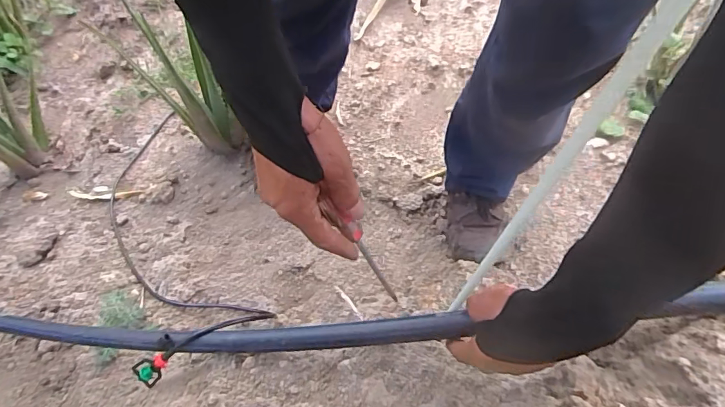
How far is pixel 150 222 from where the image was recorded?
34.66 inches

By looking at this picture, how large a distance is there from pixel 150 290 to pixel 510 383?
58.5cm

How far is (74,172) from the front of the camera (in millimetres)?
976

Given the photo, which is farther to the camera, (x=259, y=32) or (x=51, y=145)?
(x=51, y=145)

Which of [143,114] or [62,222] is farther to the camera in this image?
[143,114]

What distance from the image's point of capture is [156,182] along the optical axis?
925 mm

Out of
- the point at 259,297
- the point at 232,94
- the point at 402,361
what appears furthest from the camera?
the point at 259,297

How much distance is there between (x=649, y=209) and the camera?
0.291 meters

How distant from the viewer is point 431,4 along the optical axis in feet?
4.206

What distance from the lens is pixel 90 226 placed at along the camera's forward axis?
87.6 centimetres

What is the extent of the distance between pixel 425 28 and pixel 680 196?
1.038 metres

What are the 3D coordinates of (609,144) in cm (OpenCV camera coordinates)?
(50.6, -12.5, 98.4)

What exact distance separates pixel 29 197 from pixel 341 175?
96.7 cm

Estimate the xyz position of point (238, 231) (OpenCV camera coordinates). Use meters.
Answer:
(-0.246, 0.055, 0.869)

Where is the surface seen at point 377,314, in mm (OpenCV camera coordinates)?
(18, 154, 648)

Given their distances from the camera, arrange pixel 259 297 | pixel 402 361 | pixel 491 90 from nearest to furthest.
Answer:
pixel 402 361 → pixel 491 90 → pixel 259 297

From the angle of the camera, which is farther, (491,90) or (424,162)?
(424,162)

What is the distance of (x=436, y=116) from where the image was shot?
1.071m

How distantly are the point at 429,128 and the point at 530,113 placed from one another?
525 millimetres

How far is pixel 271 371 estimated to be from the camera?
525mm

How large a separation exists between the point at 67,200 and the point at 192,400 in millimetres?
667

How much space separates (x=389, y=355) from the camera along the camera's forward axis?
1.738 ft

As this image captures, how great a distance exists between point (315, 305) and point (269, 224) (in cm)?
24.9
